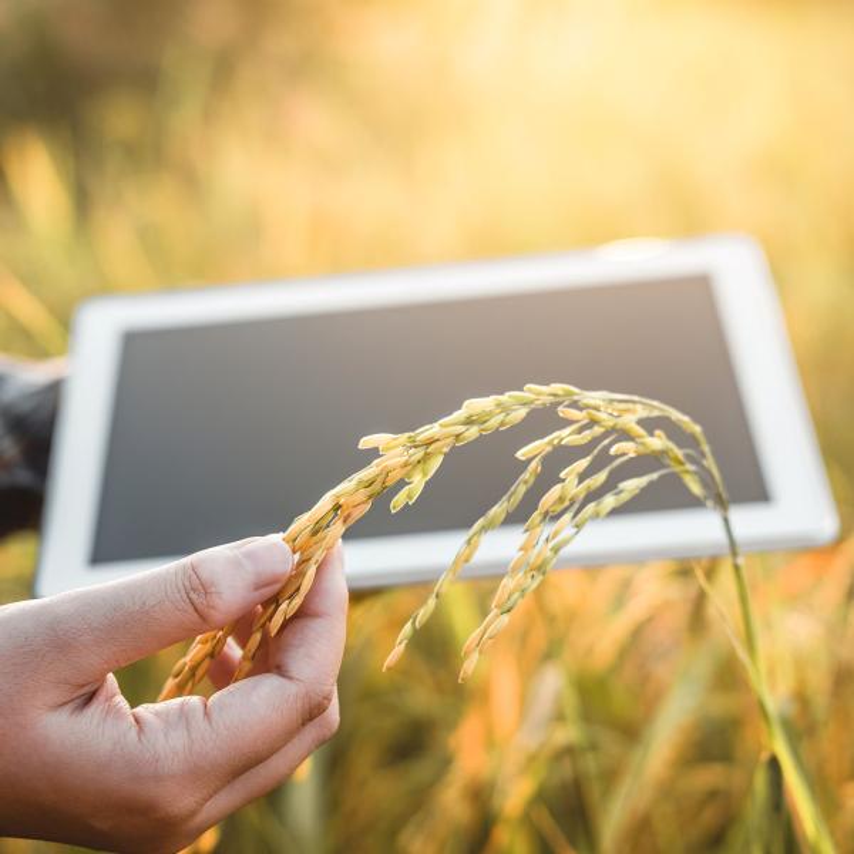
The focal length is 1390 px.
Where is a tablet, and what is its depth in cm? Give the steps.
Location: (407, 362)
Endpoints: (60, 436), (794, 373)
Size in the image = sqrt((794 - 60)^2 + (436 - 373)^2) = 737 px
True size ≈ 24.1 cm
Distance from the camera = focal length * true size / size in the image = 1390 * 24.1 / 737 = 45.5 cm
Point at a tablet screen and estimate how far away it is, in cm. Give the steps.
Location: (389, 373)
Endpoints: (110, 453), (725, 350)
Size in the image = sqrt((725 - 110)^2 + (453 - 350)^2) = 624 px
True size ≈ 20.4 cm
Distance from the camera = focal length * true size / size in the image = 1390 * 20.4 / 624 = 45.4 cm
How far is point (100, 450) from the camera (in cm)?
44.5
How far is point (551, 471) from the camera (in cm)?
42.0
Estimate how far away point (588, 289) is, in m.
0.479
